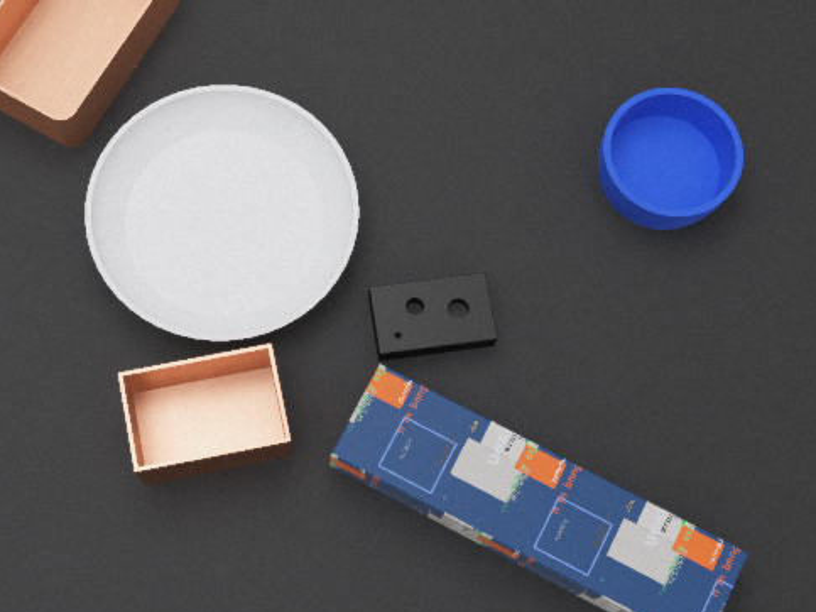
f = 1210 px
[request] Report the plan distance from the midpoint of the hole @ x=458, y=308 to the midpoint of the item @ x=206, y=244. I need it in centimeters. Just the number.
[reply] 13.9
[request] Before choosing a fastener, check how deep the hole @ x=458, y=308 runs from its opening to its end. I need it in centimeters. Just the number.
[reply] 0.8
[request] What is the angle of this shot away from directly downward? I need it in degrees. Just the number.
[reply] 19
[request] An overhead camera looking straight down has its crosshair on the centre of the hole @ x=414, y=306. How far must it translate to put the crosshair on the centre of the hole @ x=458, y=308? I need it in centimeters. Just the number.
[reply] 2.4
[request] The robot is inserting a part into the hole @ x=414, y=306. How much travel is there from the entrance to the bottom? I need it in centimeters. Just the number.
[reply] 0.9
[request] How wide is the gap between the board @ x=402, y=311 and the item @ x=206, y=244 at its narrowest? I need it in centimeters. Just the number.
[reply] 1.8
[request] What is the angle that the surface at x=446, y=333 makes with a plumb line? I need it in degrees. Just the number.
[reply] 90
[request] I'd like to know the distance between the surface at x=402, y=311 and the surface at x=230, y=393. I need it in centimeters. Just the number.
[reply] 10.3
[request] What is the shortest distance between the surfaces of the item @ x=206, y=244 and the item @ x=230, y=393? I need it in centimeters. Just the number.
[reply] 1.0
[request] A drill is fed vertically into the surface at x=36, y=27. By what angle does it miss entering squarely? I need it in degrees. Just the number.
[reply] 0
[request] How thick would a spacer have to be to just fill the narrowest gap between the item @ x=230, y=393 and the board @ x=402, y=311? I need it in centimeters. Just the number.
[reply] 5.6
